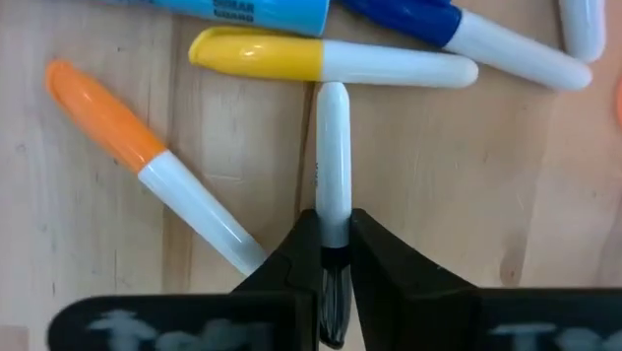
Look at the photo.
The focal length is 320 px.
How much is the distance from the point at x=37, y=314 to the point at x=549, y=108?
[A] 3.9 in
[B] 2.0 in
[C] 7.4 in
C
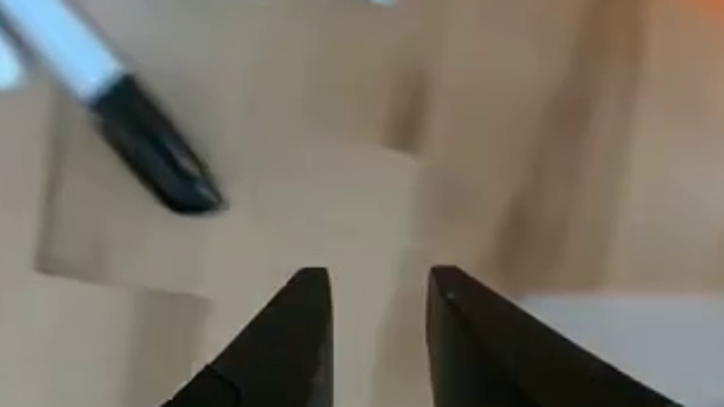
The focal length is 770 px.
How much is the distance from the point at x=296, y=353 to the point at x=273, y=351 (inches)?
0.1 in
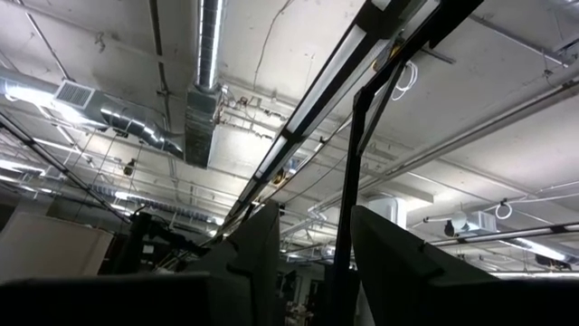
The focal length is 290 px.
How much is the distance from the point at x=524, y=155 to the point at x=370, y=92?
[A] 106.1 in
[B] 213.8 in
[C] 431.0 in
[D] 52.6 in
A
